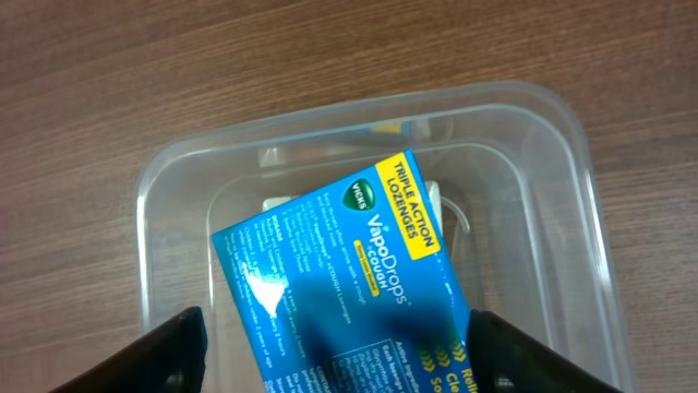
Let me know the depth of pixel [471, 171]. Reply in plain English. The depth is 192 mm.
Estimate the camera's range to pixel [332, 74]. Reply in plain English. Approximately 211 mm.
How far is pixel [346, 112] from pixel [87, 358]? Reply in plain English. 222 mm or so.
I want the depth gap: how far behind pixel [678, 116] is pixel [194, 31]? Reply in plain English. Looks like 53 mm.
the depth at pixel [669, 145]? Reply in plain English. Maybe 177 mm.
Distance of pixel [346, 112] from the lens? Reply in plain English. I'd estimate 205 mm.
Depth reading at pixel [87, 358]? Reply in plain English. Maybe 220 mm.
